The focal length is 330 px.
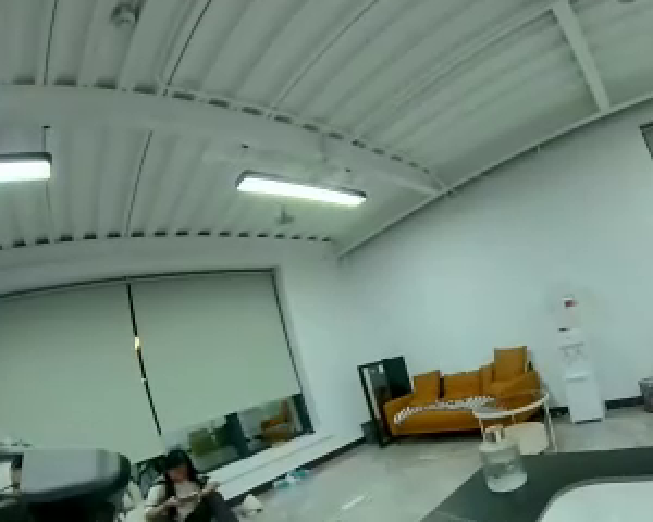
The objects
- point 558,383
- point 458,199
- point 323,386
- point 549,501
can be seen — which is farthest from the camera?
point 323,386

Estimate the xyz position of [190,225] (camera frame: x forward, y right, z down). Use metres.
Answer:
(3.844, -1.459, -0.415)

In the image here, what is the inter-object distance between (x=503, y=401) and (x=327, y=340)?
2664 millimetres

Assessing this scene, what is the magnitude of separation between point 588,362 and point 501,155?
87.19 inches

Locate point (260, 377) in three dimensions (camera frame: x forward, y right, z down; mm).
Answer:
(4094, -875, 1372)

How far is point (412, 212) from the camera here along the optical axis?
417.3 cm

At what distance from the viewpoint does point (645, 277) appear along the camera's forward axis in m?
1.92

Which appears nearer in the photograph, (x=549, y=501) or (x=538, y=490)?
(x=549, y=501)

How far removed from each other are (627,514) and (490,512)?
20.4cm

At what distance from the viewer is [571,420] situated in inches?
83.53

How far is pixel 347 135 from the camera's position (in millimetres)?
2939

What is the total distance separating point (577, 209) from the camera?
2.50 m

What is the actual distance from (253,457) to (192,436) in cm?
72.1

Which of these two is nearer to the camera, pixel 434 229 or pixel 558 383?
pixel 558 383

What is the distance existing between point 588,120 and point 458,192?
1.60 meters

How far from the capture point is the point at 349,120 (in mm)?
2763

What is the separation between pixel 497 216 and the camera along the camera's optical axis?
3.20 m

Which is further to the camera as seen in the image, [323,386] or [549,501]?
[323,386]

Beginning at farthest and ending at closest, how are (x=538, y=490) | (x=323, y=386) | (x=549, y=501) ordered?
(x=323, y=386), (x=538, y=490), (x=549, y=501)

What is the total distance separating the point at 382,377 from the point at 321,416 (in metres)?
0.97

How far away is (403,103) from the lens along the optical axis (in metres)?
2.60

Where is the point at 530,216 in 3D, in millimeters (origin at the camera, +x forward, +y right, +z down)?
(2899, 1923, -553)

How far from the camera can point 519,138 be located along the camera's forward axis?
290.9 centimetres
